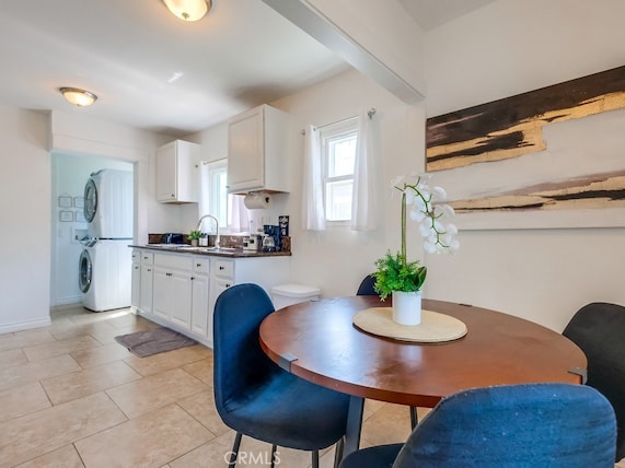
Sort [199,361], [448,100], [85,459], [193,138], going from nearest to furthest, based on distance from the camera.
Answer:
[85,459]
[448,100]
[199,361]
[193,138]

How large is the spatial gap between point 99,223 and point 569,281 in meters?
5.47

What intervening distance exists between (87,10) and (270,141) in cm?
161

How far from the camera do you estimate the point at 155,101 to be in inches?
143

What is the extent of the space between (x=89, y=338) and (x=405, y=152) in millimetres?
3740

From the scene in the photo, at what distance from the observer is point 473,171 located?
6.68ft

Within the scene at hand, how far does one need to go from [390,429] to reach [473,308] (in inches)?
36.4

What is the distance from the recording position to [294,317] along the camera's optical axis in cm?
137

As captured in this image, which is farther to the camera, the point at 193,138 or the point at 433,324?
the point at 193,138

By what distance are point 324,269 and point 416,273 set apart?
1856mm

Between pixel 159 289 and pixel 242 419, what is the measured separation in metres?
3.18

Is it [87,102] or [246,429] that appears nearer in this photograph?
[246,429]

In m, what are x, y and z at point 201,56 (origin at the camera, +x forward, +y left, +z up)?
(2.67, 0.91, 1.48)

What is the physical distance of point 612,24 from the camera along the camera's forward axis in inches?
62.7

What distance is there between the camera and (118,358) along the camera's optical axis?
9.67 ft

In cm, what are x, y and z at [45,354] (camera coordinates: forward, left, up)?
(304, 247, -112)

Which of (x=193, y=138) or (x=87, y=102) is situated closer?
(x=87, y=102)

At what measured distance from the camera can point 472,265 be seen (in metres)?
2.08

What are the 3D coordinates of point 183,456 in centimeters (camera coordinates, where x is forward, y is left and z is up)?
(166, 66, -115)

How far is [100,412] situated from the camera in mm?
2059

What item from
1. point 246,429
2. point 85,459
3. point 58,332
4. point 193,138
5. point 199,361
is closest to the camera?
point 246,429

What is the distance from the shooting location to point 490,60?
2008mm

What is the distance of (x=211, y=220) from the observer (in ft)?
14.7
